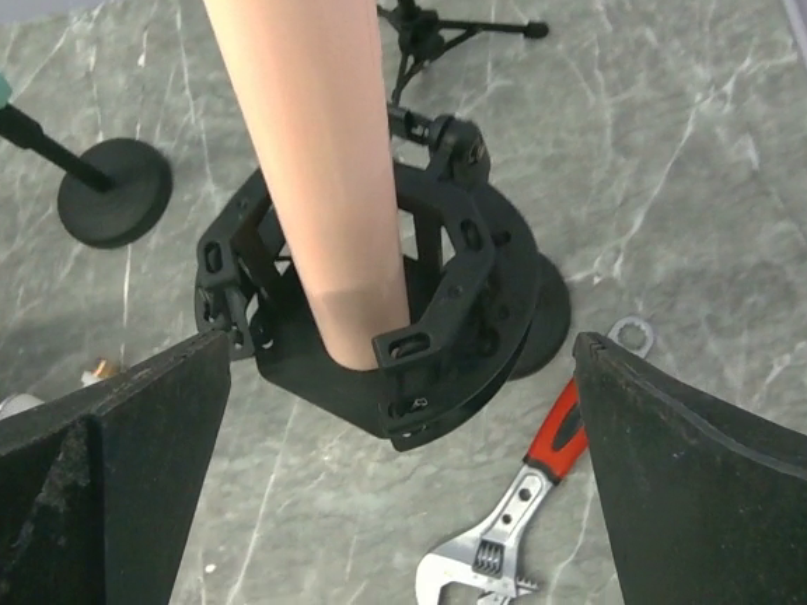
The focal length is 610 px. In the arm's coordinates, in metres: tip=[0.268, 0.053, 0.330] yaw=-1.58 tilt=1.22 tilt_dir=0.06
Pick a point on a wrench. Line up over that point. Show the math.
Wrench: at (474, 559)
Where the gripper would land: (404, 348)
Offset right in the picture ≈ -0.019 m (measured in the arm's xy plane; from this camera angle, the point appears right of the landing spot)
Offset up in the picture ≈ -0.080 m
Picture right, in the arm's axes = (cos(yaw), sin(yaw)) = (cos(-1.58), sin(-1.58)) = (-0.009, -1.000)
Picture up, in the arm's axes = (-sin(yaw), cos(yaw)) = (1.000, -0.009)
Move = offset right * picture right + offset up * picture up = -0.019 * (-0.009, -1.000) + (-0.080) * (1.000, -0.009) = (-0.080, 0.020) m
Goal = tip + move = (0.268, 0.053) + (-0.080, 0.020) = (0.188, 0.073) m
Distance to move = sqrt((-0.080)^2 + 0.020^2) = 0.082 m
Lined up already (within 0.02 m)? 0.082 >= 0.02, so no
